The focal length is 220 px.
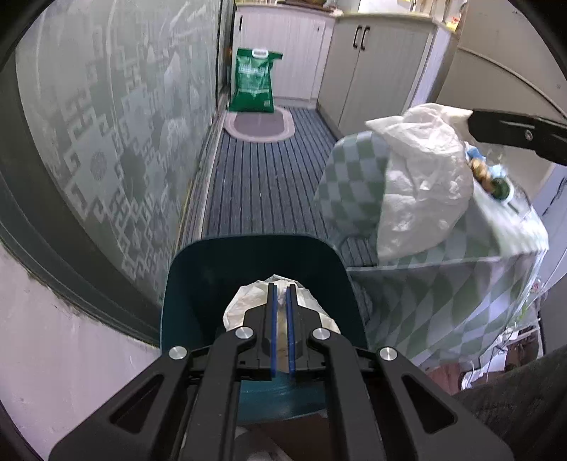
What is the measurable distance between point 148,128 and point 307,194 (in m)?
0.605

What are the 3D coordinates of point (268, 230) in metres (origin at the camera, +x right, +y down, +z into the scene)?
(-0.038, -0.012, 0.660)

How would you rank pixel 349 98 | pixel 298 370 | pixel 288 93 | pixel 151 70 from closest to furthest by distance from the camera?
1. pixel 298 370
2. pixel 151 70
3. pixel 349 98
4. pixel 288 93

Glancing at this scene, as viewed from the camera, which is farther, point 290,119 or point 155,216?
point 290,119

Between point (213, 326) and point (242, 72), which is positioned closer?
point (213, 326)

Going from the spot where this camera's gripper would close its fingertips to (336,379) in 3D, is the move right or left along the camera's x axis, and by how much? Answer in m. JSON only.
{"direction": "right", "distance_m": 0.017}

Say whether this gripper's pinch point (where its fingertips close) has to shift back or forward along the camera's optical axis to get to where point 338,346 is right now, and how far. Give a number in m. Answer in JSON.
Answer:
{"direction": "back", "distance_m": 0.061}

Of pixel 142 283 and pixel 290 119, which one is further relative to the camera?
pixel 290 119

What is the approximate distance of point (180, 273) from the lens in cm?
26.2

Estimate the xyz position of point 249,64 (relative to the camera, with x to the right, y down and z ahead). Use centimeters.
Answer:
(-18.5, -100.0, 97.7)

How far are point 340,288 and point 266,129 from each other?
3.263 feet

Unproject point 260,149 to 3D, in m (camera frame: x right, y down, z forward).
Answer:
(-0.093, -0.380, 0.920)

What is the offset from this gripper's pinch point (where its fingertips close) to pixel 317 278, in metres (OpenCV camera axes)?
(0.055, 0.031, 0.194)

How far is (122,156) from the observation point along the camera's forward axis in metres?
0.191

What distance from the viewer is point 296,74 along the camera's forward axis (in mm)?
1120

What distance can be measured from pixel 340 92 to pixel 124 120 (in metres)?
1.098

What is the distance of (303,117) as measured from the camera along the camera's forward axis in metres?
1.217

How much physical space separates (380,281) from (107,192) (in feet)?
1.035

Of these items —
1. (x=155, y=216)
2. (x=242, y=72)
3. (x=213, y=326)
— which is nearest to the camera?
(x=155, y=216)

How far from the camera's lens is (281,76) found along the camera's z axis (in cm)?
112.3

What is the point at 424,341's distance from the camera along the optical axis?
0.145 m

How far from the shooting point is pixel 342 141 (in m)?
0.300

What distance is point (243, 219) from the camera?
26.43 inches

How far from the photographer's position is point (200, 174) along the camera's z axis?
2.010 feet

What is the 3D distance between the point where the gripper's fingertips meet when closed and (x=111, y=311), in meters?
0.159

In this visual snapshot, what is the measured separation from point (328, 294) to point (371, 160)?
7.59 inches

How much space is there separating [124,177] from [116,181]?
0.019 meters
